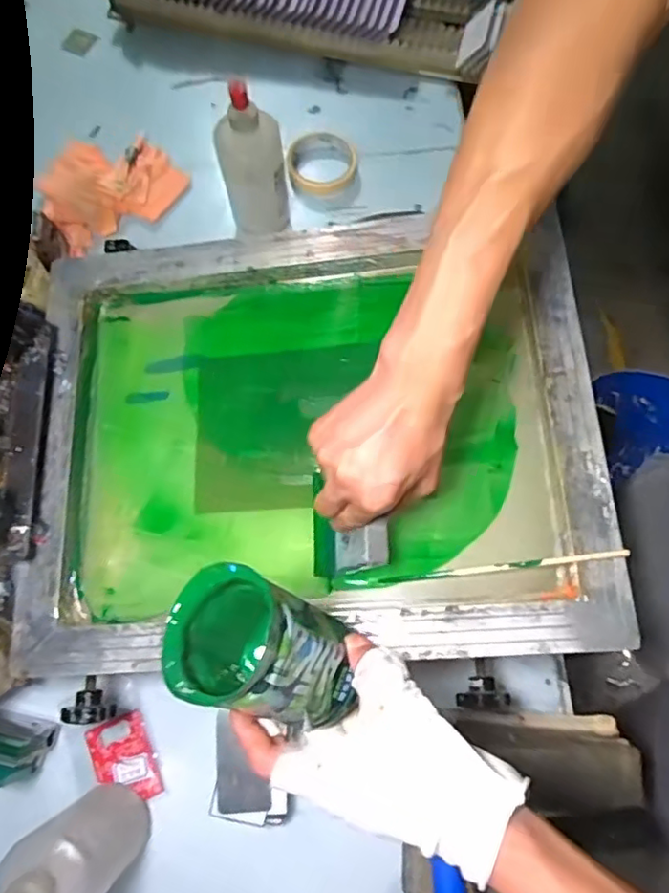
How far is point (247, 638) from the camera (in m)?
0.318
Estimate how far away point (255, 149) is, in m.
0.638
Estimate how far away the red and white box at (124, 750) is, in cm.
57.6
